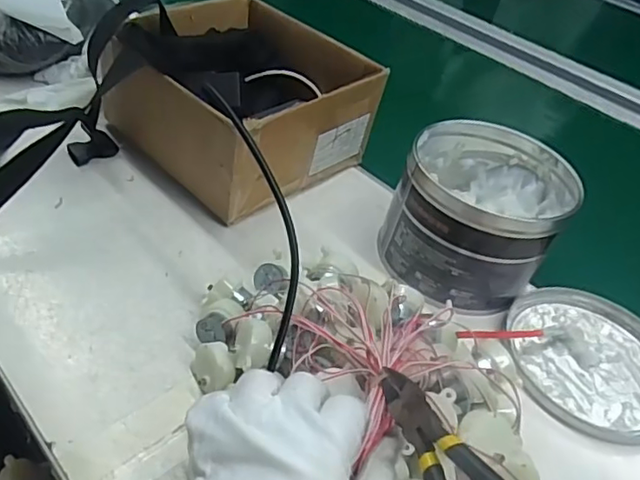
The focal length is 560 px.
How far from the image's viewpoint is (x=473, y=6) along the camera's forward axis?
1.187 m

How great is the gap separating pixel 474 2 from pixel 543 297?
0.881 metres

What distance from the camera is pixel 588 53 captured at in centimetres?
147.8

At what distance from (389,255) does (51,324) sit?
0.272m

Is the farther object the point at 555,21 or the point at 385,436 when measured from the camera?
the point at 555,21

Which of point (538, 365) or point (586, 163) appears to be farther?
point (586, 163)

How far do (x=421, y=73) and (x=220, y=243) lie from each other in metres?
0.983

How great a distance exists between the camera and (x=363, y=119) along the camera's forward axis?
0.540 metres

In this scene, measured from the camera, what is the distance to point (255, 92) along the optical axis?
57.3cm

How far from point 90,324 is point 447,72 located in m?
1.114

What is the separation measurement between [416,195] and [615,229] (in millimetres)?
590

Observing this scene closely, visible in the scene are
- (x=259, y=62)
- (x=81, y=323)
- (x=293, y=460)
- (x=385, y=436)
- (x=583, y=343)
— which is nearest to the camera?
(x=293, y=460)

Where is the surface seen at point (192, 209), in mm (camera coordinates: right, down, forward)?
(-114, -28, 492)

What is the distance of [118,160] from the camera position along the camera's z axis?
520 mm

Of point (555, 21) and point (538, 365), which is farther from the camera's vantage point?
point (555, 21)

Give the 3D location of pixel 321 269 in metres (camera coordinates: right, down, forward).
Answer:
(0.000, 0.023, 0.440)

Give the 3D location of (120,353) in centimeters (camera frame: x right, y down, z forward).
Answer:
(-13.8, 7.9, 37.6)

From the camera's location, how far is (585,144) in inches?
33.53

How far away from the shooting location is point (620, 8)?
1334 mm

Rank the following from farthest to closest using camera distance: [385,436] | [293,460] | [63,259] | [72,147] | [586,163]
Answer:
1. [586,163]
2. [72,147]
3. [63,259]
4. [385,436]
5. [293,460]

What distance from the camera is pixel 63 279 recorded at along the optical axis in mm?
410

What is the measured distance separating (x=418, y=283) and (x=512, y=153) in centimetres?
14.4

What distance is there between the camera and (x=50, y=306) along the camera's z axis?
38.8 centimetres
